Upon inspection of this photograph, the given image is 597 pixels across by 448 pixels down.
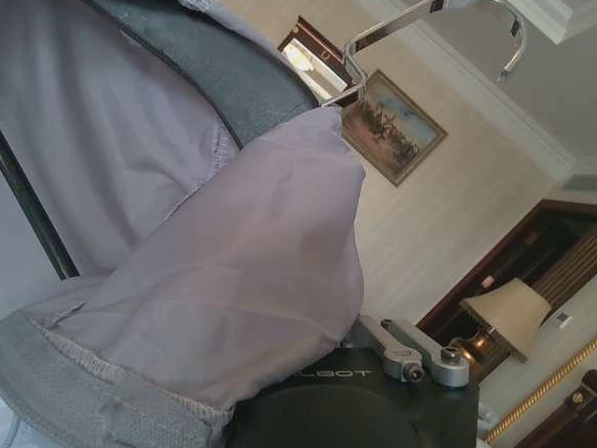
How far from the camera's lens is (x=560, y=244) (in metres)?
3.305

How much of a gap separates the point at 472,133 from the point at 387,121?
2.374ft

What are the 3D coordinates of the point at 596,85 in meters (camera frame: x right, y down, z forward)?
(1.807, -0.842, 2.472)

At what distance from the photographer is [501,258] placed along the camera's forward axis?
3.420m

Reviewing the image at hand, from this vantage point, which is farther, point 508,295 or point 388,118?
point 388,118

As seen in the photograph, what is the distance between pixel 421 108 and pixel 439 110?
147 millimetres

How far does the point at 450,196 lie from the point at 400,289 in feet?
3.044

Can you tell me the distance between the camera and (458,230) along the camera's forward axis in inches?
139.39

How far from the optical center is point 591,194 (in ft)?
9.627

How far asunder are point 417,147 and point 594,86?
1.267 metres

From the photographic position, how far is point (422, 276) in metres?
3.605

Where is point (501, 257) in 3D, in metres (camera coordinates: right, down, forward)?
(1.705, 0.280, 3.419)

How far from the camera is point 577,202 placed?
301.7cm

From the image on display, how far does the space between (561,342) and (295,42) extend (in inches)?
112.28

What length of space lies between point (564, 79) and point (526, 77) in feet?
1.019

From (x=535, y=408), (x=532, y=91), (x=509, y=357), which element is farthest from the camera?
(x=532, y=91)

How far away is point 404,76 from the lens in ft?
11.173

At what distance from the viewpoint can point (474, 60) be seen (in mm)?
3232

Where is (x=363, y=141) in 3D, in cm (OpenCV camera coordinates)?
(55.9, -71.2, 347.9)

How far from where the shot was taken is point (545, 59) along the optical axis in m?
2.600

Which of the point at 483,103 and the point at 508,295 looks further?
the point at 483,103

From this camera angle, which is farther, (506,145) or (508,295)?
(506,145)

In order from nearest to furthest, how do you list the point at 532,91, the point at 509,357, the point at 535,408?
the point at 535,408
the point at 509,357
the point at 532,91
